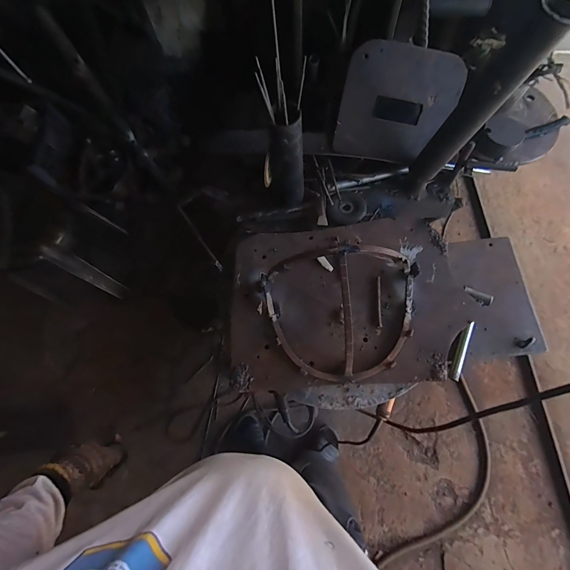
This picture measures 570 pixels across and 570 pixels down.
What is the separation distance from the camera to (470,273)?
0.881 m

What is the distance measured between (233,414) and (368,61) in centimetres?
123.9

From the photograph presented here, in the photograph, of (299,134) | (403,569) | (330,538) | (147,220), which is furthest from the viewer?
(147,220)

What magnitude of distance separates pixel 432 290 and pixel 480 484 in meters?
1.046

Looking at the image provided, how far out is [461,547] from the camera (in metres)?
1.152

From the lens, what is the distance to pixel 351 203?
643mm

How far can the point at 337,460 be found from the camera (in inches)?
49.09

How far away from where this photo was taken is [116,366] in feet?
4.486

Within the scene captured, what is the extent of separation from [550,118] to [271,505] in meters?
0.832

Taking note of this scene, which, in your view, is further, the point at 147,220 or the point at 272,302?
the point at 147,220

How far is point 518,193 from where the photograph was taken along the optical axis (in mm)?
1564

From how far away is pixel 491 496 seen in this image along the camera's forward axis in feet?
3.831

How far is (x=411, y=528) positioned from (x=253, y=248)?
121.5cm

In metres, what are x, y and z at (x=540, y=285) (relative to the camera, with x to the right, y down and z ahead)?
(1.187, 0.000, 1.466)

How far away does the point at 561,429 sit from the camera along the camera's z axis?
1225 millimetres

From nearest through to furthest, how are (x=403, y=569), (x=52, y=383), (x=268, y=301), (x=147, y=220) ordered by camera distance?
(x=268, y=301), (x=403, y=569), (x=52, y=383), (x=147, y=220)

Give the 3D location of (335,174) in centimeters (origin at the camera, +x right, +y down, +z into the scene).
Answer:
(10.4, -22.9, 64.9)

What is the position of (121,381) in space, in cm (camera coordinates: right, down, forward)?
(-67.3, 39.4, 136.2)

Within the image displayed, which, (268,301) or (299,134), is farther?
(268,301)

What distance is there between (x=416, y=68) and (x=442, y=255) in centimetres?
33.4

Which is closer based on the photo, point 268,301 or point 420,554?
point 268,301

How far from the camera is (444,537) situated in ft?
3.823

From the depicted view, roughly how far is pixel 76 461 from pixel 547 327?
5.504 ft
